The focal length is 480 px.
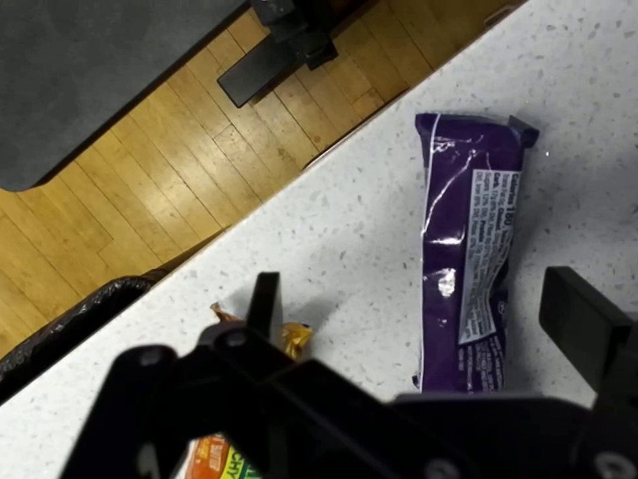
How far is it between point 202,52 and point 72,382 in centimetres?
90.8

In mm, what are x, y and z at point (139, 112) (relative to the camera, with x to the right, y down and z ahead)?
(-396, -282, 1071)

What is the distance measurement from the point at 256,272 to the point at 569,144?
14.8cm

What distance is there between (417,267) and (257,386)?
138 mm

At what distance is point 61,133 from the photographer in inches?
10.74

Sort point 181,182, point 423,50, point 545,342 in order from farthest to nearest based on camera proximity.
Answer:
1. point 181,182
2. point 423,50
3. point 545,342

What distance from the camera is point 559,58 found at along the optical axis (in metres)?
0.192

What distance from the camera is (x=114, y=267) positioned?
118.1 centimetres

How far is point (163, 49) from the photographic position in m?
0.255

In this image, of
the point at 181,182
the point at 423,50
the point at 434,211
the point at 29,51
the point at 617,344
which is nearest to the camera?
the point at 617,344

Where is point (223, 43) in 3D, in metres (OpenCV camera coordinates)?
(-0.200, -0.411, 1.014)

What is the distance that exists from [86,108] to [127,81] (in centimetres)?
2.9

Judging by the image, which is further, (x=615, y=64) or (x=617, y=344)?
(x=615, y=64)

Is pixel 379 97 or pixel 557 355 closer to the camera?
pixel 557 355

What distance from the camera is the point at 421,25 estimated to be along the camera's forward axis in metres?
0.975

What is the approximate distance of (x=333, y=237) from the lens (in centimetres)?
22.1

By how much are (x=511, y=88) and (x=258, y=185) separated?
0.925 m

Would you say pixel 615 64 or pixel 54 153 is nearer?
pixel 615 64

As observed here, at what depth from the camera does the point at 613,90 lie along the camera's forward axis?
0.636ft

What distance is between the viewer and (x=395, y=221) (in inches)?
8.54

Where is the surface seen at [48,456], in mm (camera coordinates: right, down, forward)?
(-150, 120, 271)

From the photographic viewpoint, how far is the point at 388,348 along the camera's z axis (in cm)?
23.4

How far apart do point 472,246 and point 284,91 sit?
0.914 m
